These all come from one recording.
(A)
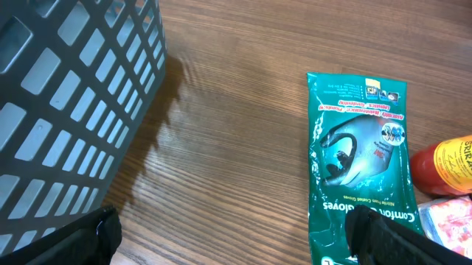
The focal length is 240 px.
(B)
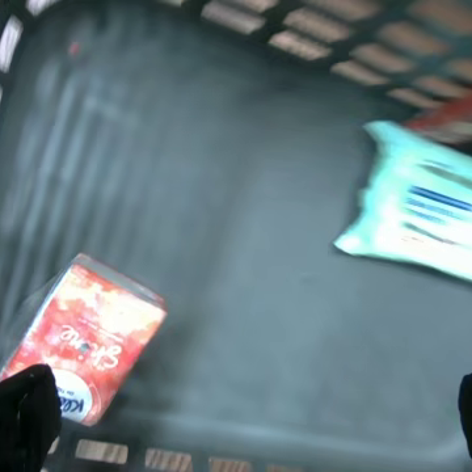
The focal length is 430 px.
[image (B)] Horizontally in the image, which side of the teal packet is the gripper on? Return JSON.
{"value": "left"}
